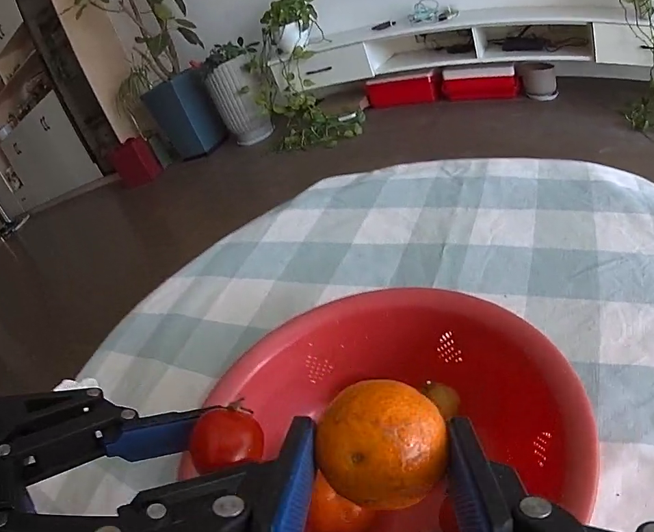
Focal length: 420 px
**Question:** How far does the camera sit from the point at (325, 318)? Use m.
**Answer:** 0.242

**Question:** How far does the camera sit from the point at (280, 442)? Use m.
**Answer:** 0.224

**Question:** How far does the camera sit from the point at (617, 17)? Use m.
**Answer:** 1.169

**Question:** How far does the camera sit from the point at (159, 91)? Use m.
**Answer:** 2.205

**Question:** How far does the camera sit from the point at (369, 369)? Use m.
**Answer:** 0.245

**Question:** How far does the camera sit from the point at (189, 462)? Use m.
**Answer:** 0.186

